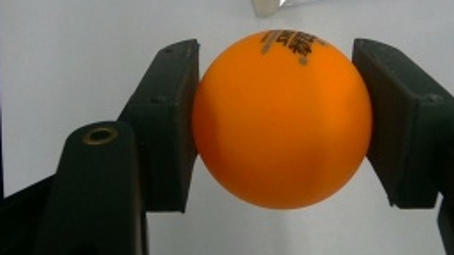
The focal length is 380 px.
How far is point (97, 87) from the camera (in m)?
0.223
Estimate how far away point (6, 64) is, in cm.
23.0
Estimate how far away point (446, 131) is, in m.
0.077
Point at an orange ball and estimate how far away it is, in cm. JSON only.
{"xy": [282, 120], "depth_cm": 8.3}
